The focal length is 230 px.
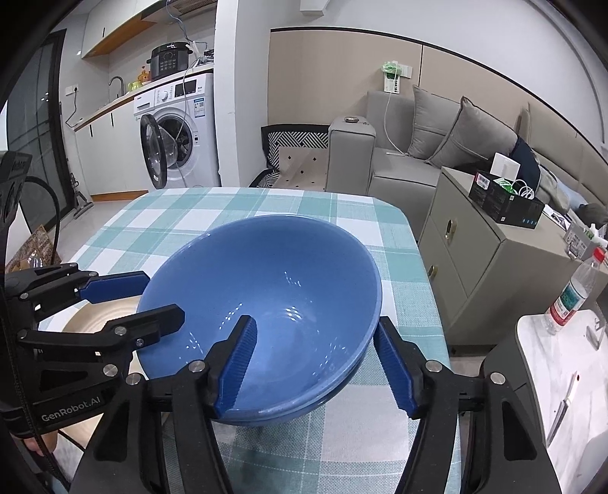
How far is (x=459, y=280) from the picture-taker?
1.703 feet

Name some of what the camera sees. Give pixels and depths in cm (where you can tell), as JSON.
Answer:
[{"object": "white washing machine", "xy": [182, 129], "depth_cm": 101.3}, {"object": "checked teal-and-white cloth", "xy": [265, 209]}, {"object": "grey cabinet", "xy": [486, 243], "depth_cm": 40.4}, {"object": "wall socket", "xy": [392, 76], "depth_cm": 108.5}, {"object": "grey sofa", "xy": [418, 167], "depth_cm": 104.9}, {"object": "black cooker", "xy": [169, 60]}]

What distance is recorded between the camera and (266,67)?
1.16 meters

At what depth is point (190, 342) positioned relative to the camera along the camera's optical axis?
0.488 ft

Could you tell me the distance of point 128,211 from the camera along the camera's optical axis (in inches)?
17.45

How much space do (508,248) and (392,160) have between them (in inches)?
34.49

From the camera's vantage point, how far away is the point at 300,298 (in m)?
0.19

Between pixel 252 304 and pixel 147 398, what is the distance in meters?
0.14

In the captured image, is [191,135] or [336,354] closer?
[336,354]

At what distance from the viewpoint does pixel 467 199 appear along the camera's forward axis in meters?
0.50

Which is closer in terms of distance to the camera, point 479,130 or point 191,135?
point 479,130

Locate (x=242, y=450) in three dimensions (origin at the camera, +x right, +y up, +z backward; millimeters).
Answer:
(-61, -158, -141)

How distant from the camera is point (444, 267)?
24.40 inches

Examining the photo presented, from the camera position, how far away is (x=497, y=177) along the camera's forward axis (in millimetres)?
414

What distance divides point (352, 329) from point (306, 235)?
8.3cm

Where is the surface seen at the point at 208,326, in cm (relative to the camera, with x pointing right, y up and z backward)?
(-8.7, -5.2, -17.1)

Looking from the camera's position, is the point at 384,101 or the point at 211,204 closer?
the point at 211,204

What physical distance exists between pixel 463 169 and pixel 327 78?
1.06 metres
